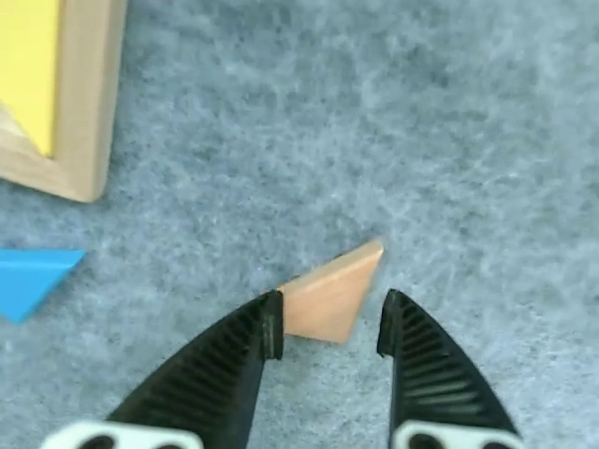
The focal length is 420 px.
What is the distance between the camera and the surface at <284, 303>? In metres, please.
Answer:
Somewhere near 0.128 m.
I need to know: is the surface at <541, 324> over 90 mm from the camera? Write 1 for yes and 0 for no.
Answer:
1
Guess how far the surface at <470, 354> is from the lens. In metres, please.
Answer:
Somewhere near 0.145 m.
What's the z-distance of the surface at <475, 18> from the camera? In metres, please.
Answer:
Around 0.095 m.
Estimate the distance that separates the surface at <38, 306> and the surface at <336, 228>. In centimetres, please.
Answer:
Just about 10.4 cm.
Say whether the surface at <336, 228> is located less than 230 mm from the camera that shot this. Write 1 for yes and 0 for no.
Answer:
1
